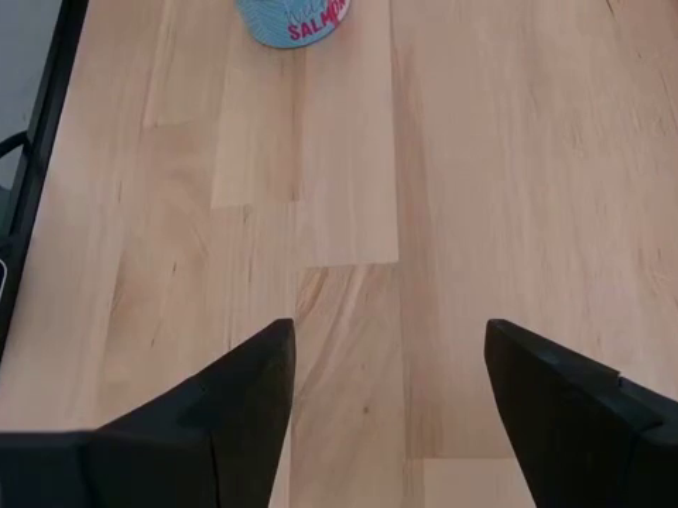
**Question:** How much farther away does point (326, 40) sit than point (560, 232) in centimeters?
**Answer:** 6.2cm

**Question:** How much farther away does point (319, 79) sit than point (503, 436) in centimeters?
**Answer:** 7.4cm

**Question:** Tell me which of point (24, 387) and point (163, 67) is more distant from the lens.
**Answer:** point (163, 67)

**Question:** Tell me how far it is between point (560, 232) and point (326, 40). In centimeters, please.
**Answer:** 15.8cm

**Question:** Give me the depth of point (351, 23). In centimeters, please.
**Answer:** 24.8cm

**Question:** How much distance lies between point (319, 79) and point (351, 23), point to point in centimeters?
**Answer:** 3.9cm

